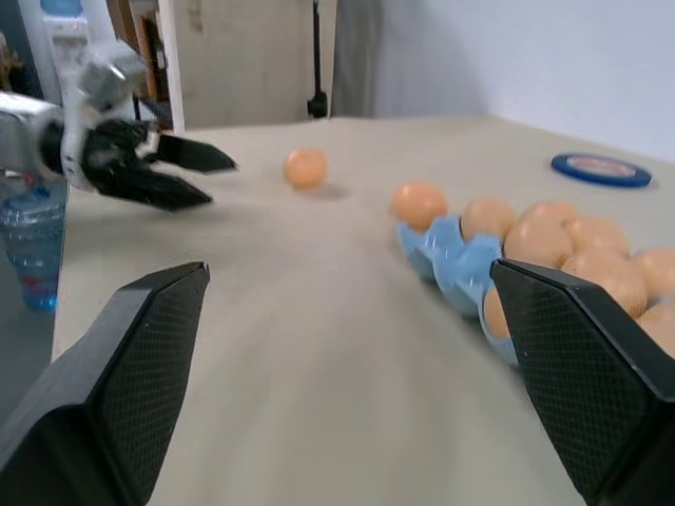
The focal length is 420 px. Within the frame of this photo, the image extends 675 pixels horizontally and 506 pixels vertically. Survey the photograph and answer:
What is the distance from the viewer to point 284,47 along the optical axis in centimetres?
100.4

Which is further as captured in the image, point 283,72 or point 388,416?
point 283,72

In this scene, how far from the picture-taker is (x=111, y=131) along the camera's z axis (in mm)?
325

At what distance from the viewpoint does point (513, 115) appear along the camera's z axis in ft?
2.700

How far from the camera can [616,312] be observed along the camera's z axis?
6.9 cm

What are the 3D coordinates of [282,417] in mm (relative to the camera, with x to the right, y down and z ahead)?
(-22, 73, 183)

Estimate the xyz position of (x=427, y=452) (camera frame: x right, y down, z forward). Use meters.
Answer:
(0.039, 0.083, 0.171)

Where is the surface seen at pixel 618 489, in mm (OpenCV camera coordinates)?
(43, 36, 62)

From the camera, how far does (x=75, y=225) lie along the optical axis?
1.137 feet

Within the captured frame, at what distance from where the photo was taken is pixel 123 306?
70 mm

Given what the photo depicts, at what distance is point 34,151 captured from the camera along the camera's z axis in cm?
32.1

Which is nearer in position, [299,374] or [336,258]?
[299,374]

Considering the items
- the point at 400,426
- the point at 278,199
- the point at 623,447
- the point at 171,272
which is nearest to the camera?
the point at 623,447

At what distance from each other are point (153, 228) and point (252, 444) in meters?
0.234

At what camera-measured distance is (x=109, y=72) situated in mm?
301

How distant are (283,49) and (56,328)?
3.086ft

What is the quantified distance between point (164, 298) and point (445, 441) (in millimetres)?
147

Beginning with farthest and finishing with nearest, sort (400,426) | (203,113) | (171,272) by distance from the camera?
(203,113)
(400,426)
(171,272)

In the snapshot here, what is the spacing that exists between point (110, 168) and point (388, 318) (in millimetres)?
244

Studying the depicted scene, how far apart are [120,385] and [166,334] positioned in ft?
0.052

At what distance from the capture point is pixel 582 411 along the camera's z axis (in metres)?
0.069

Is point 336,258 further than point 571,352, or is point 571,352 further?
point 336,258

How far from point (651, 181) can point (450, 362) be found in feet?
1.583
